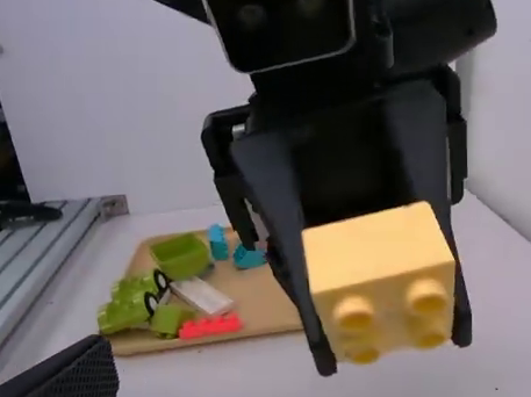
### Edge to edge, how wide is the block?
About 3.2 cm.

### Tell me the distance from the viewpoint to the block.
About 10.1 cm.

